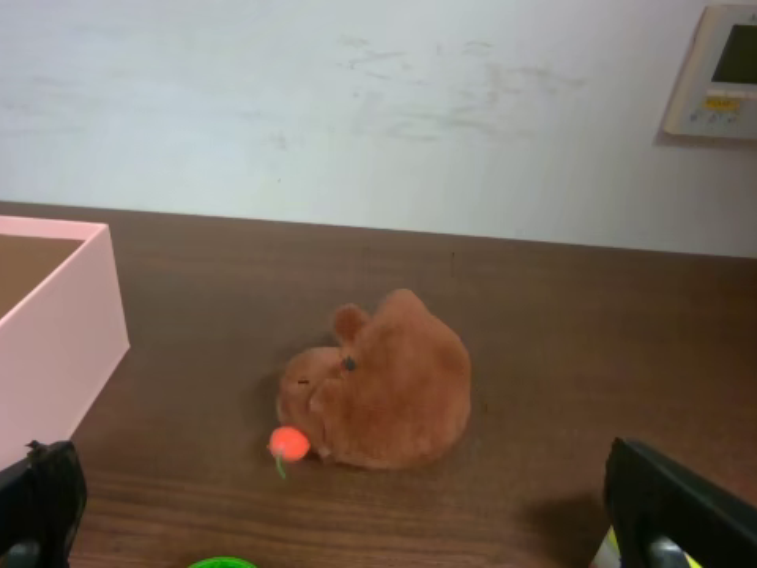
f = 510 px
I need to line up with the box at column 11, row 384. How far sideways? [centimetres] No need to be exact.
My estimate is 16 centimeters to the left.
Robot, how far are your fingertips from the brown plush toy at column 372, row 396? [centimetres] No need to be exact.
19 centimeters from the fingertips.
how far forward must the claw go to be level with the box at column 11, row 384
[centimetres] No need to be exact.
The box at column 11, row 384: 13 centimeters.
